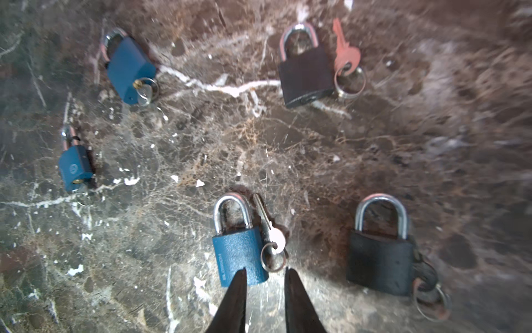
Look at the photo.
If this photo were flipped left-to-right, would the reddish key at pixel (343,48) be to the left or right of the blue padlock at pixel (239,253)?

Left.

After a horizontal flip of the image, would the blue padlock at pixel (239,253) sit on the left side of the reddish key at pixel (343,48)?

No.

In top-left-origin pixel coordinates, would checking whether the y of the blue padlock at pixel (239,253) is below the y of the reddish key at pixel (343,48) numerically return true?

No.

